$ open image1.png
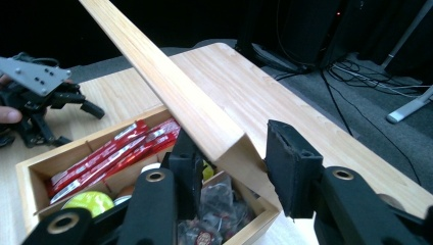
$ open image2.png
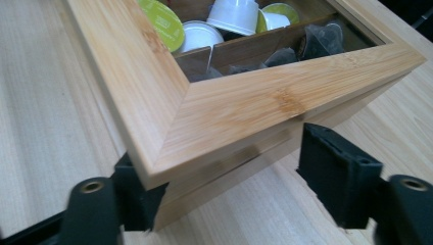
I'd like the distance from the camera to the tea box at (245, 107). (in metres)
0.078 m
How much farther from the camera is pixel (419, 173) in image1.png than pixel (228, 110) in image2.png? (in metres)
1.074 m
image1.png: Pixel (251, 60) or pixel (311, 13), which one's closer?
pixel (311, 13)
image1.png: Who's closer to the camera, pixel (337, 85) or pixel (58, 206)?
pixel (58, 206)
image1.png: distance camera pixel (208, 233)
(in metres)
0.244 m
